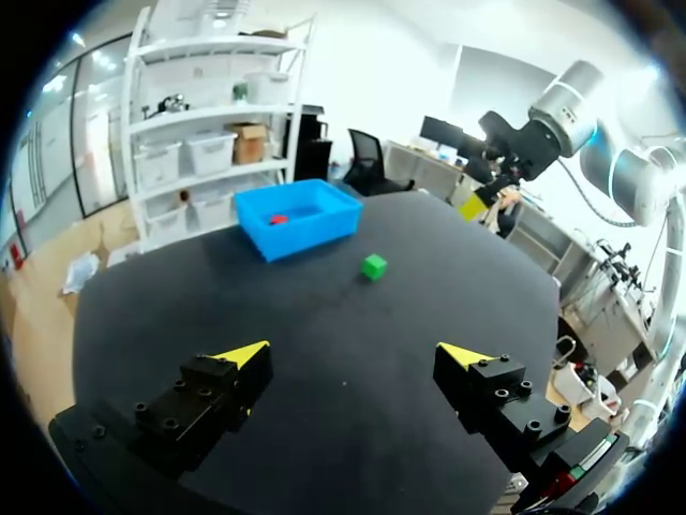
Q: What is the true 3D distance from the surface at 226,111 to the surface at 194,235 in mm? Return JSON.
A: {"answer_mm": 833}
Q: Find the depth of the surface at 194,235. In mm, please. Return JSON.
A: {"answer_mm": 1251}
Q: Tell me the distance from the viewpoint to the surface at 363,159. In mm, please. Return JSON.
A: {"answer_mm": 1683}
